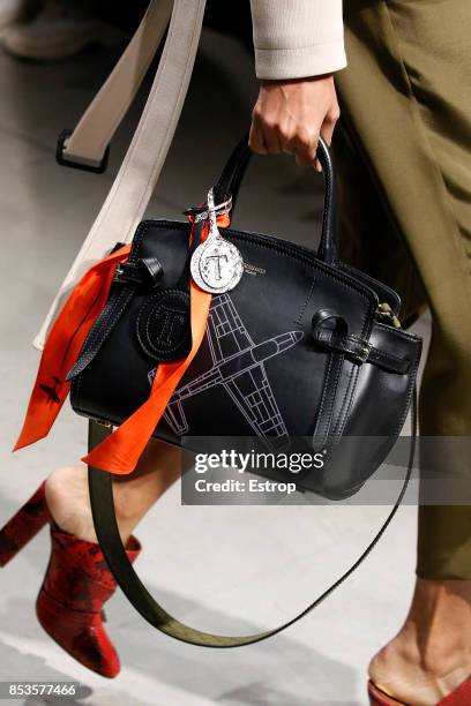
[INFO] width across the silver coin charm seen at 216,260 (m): 0.04
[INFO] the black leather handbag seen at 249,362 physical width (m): 0.30
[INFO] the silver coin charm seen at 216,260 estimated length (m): 0.09
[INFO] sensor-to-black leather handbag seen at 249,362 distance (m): 1.83
